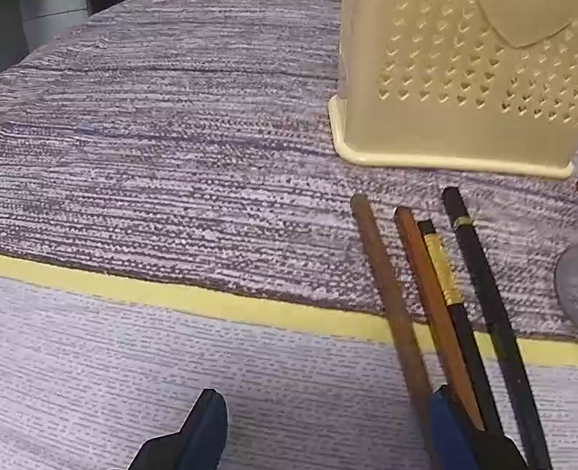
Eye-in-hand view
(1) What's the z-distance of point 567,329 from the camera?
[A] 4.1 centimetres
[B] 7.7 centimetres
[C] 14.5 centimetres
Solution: [C] 14.5 centimetres
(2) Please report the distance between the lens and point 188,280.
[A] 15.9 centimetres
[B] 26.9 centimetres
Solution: [A] 15.9 centimetres
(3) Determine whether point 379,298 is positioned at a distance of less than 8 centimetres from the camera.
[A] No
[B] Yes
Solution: [A] No
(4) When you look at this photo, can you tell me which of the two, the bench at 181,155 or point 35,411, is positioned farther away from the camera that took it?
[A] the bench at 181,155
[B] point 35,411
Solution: [A] the bench at 181,155
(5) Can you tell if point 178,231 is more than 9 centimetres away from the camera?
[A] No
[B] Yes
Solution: [B] Yes
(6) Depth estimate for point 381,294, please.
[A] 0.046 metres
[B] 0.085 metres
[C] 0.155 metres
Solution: [C] 0.155 metres
